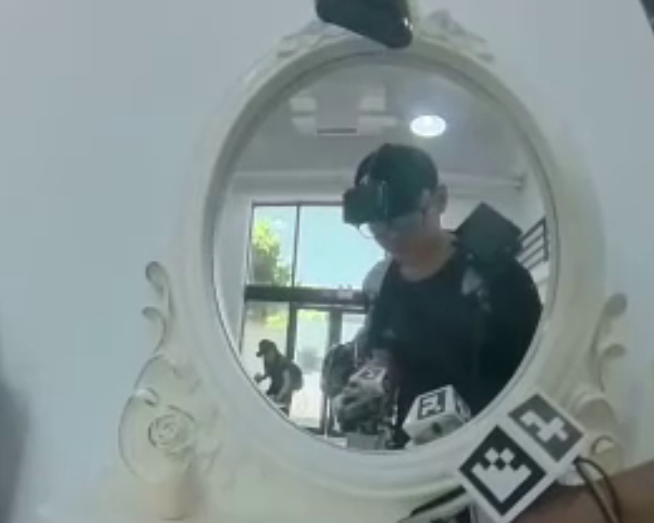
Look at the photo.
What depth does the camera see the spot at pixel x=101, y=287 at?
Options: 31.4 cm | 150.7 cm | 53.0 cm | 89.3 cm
53.0 cm
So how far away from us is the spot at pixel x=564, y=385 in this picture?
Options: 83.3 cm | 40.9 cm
40.9 cm
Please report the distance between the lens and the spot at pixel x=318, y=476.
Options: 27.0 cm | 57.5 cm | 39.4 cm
39.4 cm
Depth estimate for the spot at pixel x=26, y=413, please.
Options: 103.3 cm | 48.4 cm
48.4 cm
